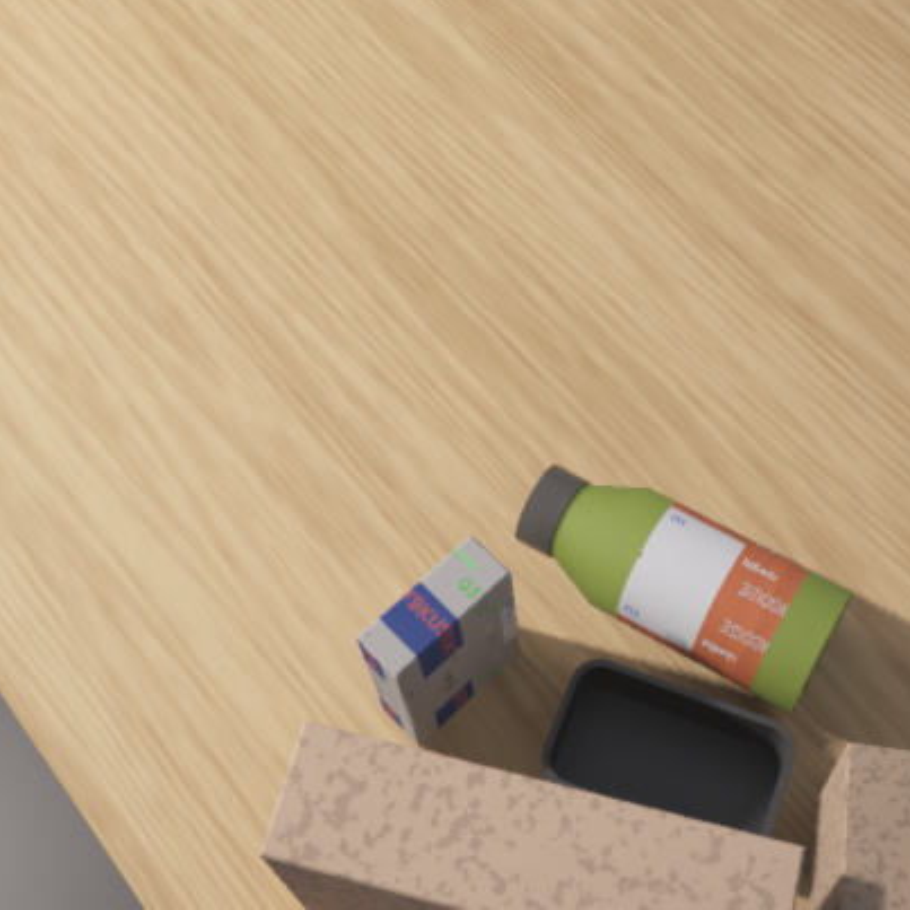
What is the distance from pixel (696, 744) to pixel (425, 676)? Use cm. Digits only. 10.1
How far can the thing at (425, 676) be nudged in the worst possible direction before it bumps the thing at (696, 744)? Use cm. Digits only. 2.4
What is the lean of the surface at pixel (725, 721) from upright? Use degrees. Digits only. 2
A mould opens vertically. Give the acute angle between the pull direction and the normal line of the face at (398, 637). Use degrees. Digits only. 0
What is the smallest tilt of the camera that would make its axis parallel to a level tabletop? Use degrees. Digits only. 63
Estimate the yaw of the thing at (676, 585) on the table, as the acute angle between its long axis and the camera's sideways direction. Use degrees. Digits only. 32
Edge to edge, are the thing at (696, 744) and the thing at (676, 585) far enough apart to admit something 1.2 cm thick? No
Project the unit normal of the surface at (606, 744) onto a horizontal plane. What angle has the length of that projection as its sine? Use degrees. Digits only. 0
